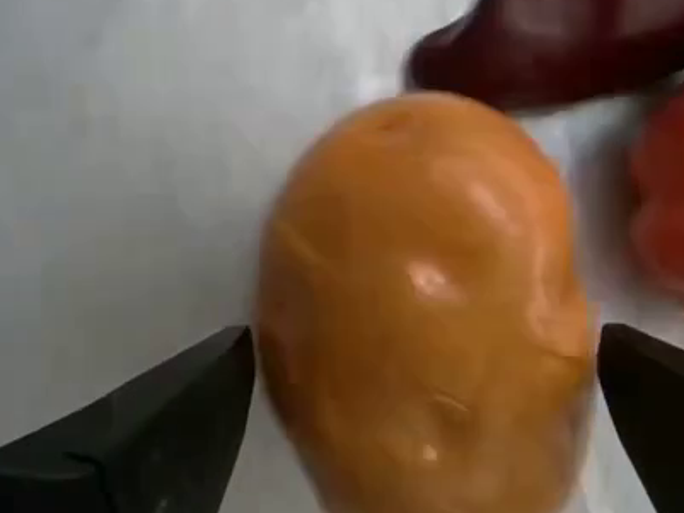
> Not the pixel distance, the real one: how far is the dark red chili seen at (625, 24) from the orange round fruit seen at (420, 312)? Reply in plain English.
Approximately 8.5 centimeters.
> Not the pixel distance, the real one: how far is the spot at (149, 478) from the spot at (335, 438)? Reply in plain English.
Approximately 3.6 centimeters.
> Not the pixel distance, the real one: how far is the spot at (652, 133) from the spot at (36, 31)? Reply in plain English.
Approximately 15.6 centimeters.
